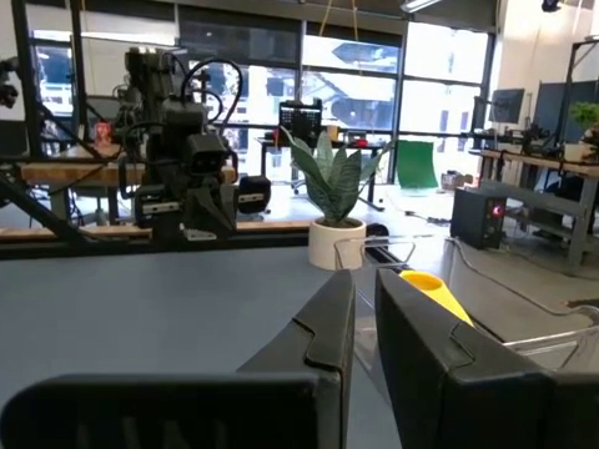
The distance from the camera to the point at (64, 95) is 299 centimeters.
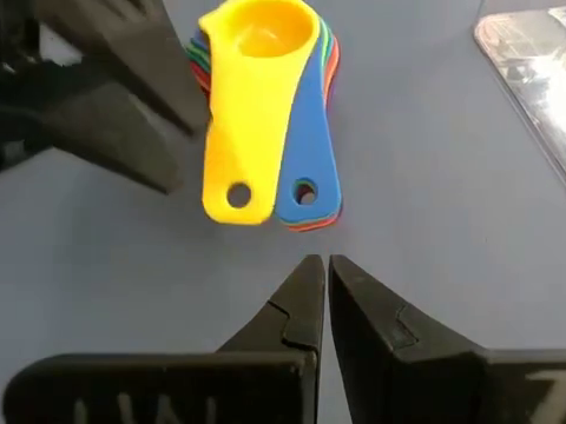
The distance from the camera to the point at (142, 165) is 16 centimeters.
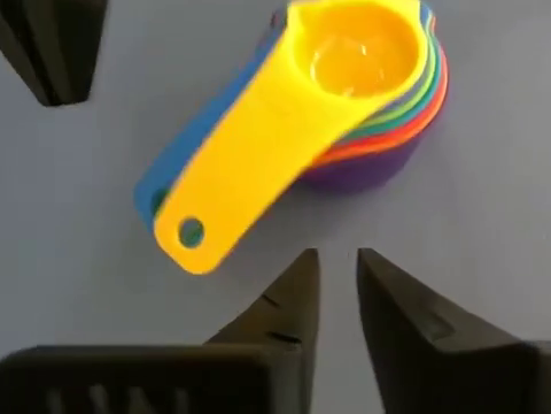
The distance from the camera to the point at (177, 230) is 15 centimeters.
